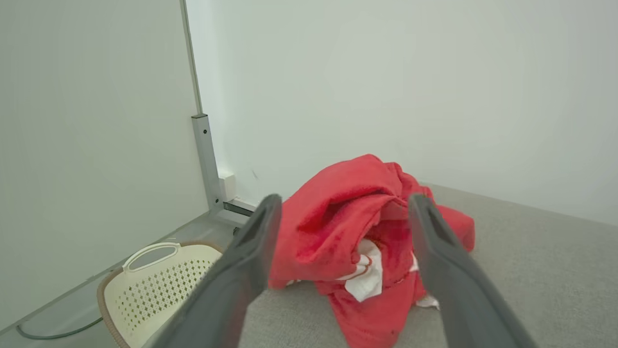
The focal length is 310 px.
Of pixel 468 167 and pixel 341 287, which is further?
pixel 468 167

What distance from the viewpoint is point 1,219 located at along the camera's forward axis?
1.872 feet

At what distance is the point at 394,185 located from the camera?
0.865 feet

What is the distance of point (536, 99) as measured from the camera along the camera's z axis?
528mm

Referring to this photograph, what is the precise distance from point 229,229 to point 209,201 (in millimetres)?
104

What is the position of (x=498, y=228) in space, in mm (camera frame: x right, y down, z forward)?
(249, 70, 373)

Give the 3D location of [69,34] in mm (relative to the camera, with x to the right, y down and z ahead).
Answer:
(-457, -266, 632)

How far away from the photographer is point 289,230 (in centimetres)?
22.0

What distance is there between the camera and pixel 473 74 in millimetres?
579

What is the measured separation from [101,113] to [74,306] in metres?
0.433

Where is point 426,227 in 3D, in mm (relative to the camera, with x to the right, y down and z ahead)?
(35, 16, 87)

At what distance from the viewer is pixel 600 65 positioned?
18.23 inches

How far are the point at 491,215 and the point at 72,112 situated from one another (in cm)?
78.4

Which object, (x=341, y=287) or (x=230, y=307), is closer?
(x=230, y=307)

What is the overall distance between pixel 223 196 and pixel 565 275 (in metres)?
0.906

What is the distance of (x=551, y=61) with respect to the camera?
19.78 inches

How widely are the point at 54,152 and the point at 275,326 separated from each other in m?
0.609

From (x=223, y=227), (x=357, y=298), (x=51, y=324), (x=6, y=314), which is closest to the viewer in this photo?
(x=357, y=298)

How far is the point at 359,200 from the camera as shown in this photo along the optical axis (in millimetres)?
233

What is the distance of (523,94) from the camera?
0.537 metres

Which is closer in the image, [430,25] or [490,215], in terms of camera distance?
[490,215]

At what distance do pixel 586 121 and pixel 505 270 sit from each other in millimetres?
394

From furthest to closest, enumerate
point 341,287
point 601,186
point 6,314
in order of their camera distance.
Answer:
point 6,314 → point 601,186 → point 341,287
